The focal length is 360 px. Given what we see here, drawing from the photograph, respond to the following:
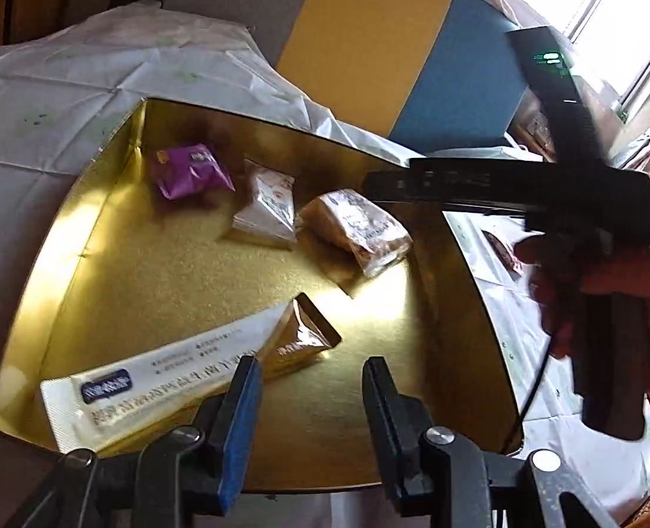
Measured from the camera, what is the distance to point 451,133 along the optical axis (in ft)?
3.372

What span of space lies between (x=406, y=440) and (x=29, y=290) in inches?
6.63

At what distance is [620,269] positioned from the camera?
122 mm

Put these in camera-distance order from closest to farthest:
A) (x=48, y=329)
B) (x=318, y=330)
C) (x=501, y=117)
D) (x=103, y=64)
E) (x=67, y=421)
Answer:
(x=67, y=421), (x=48, y=329), (x=318, y=330), (x=103, y=64), (x=501, y=117)

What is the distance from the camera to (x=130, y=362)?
167 millimetres

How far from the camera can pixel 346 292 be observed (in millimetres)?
273

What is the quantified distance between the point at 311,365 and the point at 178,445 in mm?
159

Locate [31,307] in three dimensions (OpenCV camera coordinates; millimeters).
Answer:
(-141, 20, 132)

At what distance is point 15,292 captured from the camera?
0.165 meters

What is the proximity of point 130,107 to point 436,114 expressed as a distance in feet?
2.965

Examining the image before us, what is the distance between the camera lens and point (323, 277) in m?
0.275

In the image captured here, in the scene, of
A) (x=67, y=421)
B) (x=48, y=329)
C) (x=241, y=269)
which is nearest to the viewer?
(x=67, y=421)

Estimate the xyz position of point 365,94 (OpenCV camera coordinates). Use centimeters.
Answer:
(11.7, -47.8, 94.6)

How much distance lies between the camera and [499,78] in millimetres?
937

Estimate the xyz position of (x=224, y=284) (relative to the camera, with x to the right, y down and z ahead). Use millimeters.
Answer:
(-66, 14, 233)

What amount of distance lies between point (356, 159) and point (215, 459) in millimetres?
307

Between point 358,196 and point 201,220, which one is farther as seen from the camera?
point 358,196

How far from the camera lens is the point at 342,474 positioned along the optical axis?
0.592 feet

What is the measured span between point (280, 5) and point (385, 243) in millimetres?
842

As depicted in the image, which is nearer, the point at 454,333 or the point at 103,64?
the point at 454,333

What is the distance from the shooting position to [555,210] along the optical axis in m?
0.131

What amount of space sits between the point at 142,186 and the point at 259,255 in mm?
112

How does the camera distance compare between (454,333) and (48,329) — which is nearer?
(48,329)
